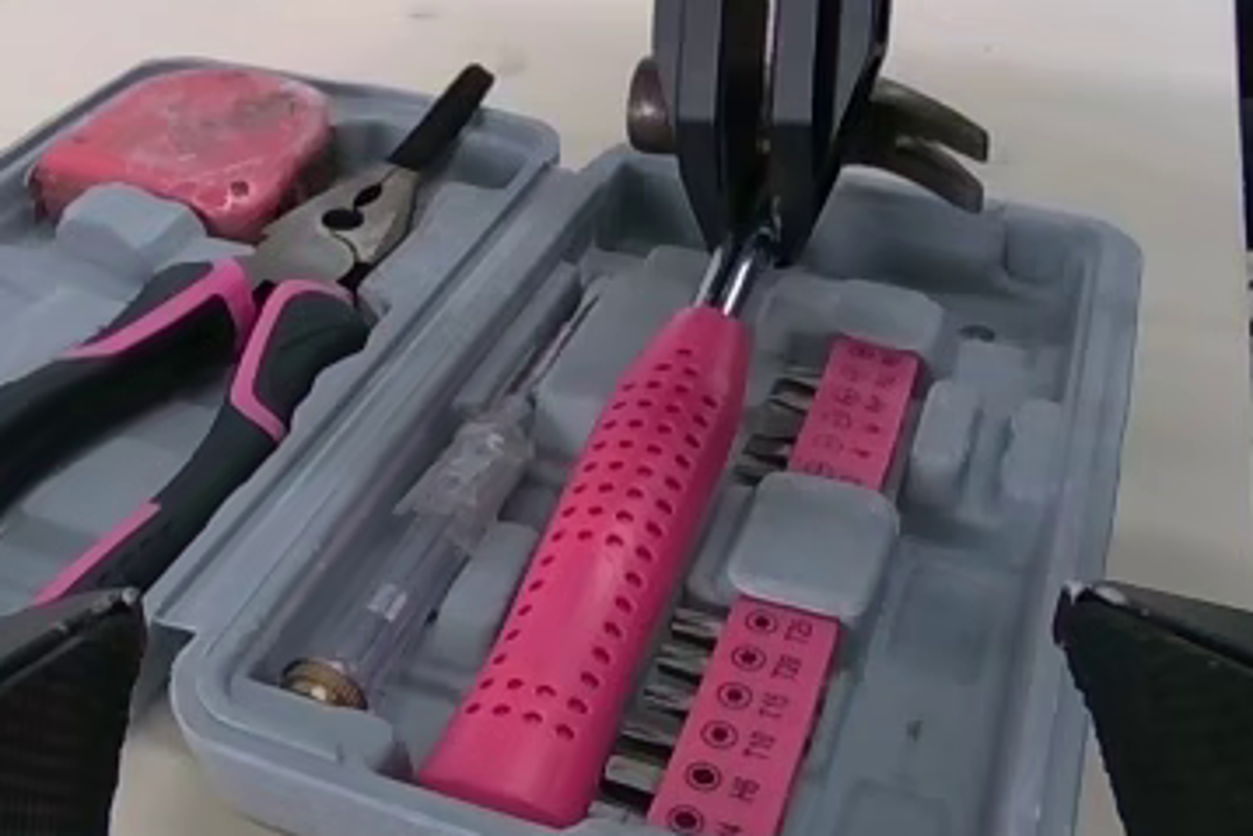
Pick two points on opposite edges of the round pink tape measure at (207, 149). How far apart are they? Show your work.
Physical size ~ 6.2 cm
Endpoints: (67, 130), (327, 166)
Apparent size = sqrt((327 - 67)**2 + (166 - 130)**2) = 262 px
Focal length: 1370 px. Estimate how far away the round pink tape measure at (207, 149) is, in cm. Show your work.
Depth = focal length * physical size / apparent size = 1370 * 6.2 / 262 = 32.4 cm
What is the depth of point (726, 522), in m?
0.223
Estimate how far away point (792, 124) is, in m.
0.240
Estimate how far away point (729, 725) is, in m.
0.187
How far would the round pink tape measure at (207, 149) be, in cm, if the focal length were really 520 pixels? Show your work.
Depth = focal length * physical size / apparent size = 520 * 6.2 / 262 = 12.3 cm
